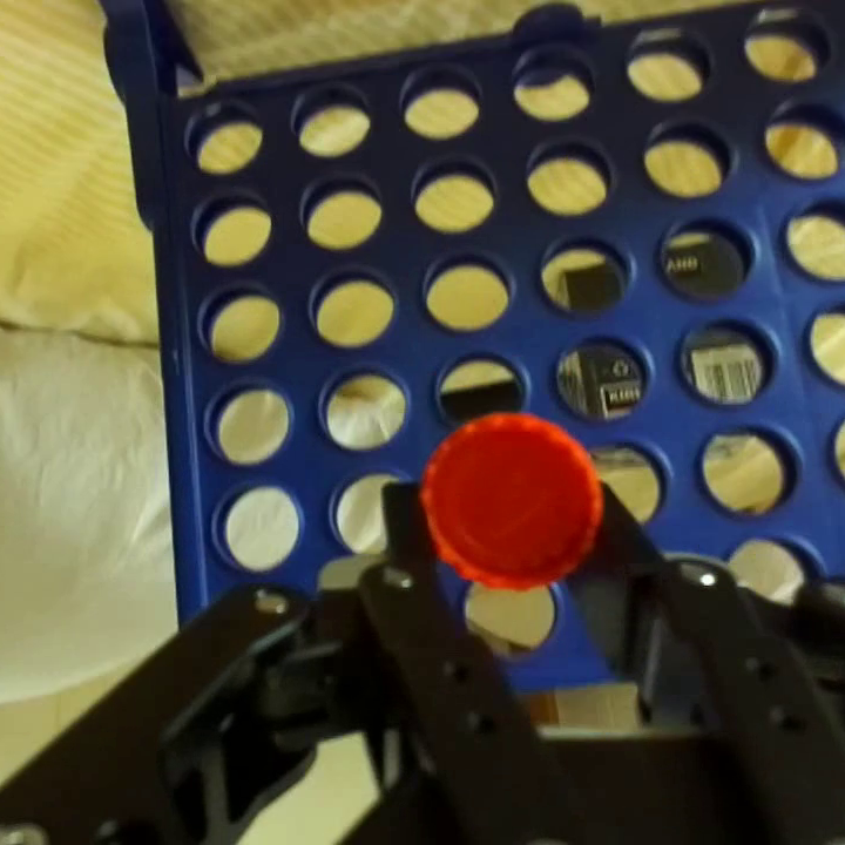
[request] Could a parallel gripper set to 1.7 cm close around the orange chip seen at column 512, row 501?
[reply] no
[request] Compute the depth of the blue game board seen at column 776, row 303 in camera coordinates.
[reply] about 24 cm
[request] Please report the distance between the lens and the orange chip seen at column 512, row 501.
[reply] about 15 cm
